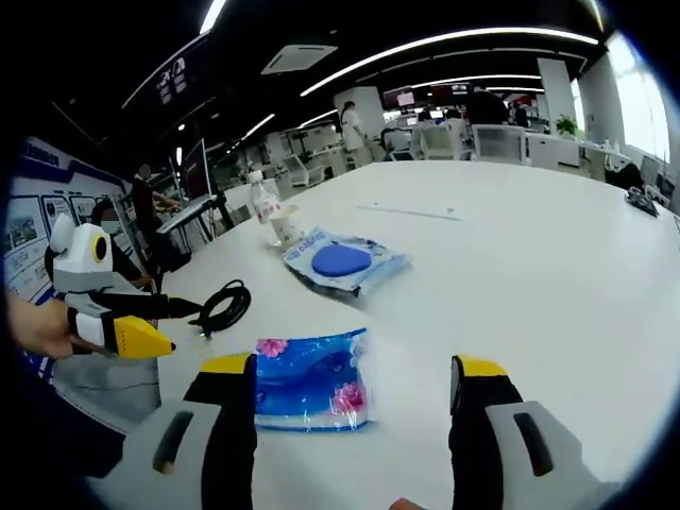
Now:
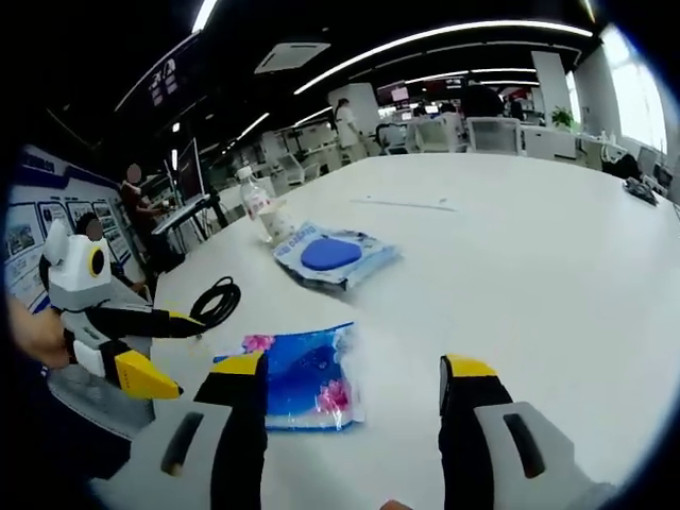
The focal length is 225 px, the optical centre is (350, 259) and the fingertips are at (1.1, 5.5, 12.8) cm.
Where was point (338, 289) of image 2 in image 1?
[350, 295]
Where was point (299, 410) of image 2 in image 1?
[314, 411]
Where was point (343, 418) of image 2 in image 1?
[358, 418]
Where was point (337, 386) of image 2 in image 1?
[351, 388]
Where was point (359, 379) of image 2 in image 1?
[372, 382]
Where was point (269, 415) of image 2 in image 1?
[282, 415]
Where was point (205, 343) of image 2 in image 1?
[216, 345]
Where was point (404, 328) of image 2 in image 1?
[414, 335]
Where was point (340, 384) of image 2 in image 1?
[354, 386]
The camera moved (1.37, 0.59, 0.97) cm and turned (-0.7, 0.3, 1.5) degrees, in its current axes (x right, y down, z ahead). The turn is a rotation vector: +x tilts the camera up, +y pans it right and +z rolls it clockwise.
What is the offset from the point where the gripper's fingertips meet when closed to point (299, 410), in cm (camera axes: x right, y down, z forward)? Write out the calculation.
Match in image 1: (314, 411)
Lens distortion: too large to triangulate
Depth ~ 14.8 cm
Right of the camera ~ -4.2 cm
Down from the camera ~ 12.2 cm
From the fingertips = (right, down, depth) - fingertips = (-4.2, 12.2, 14.8) - (1.1, 5.5, 12.8) = (-5.3, 6.7, 2.0) cm
Would closing now pinch that exact spot? no
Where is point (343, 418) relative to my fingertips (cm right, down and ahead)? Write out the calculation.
Match in image 1: (358, 418)
Lens distortion: too large to triangulate
Depth ~ 13.6 cm
Right of the camera ~ -0.5 cm
Down from the camera ~ 11.7 cm
From the fingertips = (right, down, depth) - fingertips = (-0.5, 11.7, 13.6) - (1.1, 5.5, 12.8) = (-1.6, 6.2, 0.8) cm
Would closing now pinch that exact spot? no
